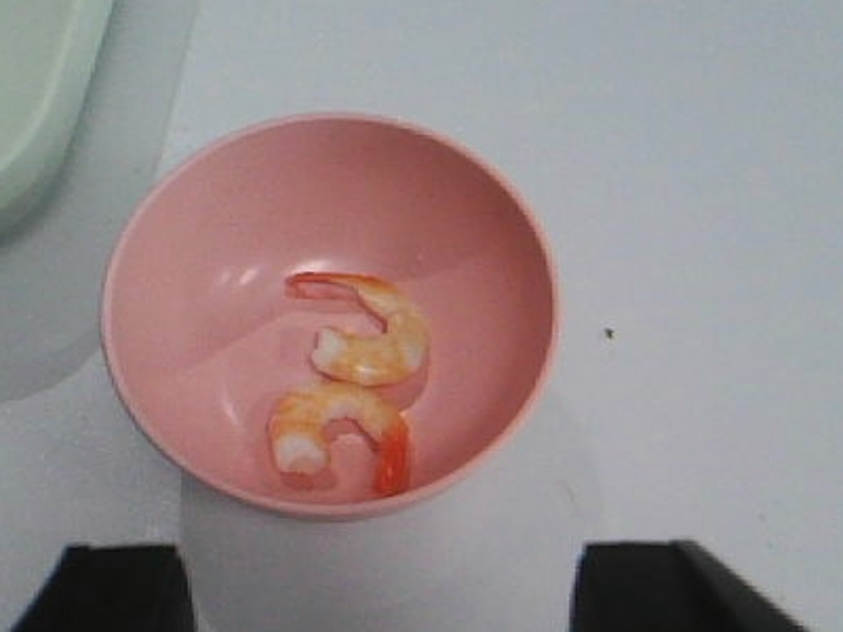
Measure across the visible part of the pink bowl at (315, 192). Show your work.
Real size ≈ 13.2 cm
Opposite edges: (112, 260), (546, 368)
Size in pixels = √((546 − 112)² + (368 − 260)²) = 447 px
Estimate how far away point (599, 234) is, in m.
0.386
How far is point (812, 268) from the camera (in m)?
0.380
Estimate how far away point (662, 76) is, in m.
0.421
